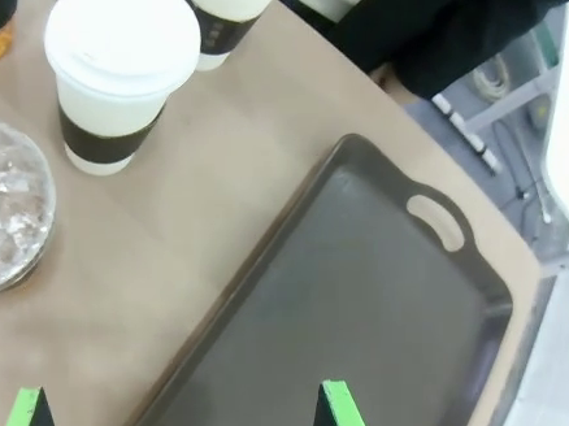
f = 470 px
> Give the pixel coordinates of a white cup.
(121, 50)
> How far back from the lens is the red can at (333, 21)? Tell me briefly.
I can't see the red can here.
> Depth estimate for the surface at (29, 47), please. Tell me briefly.
It's roughly 37.2 cm from the lens.
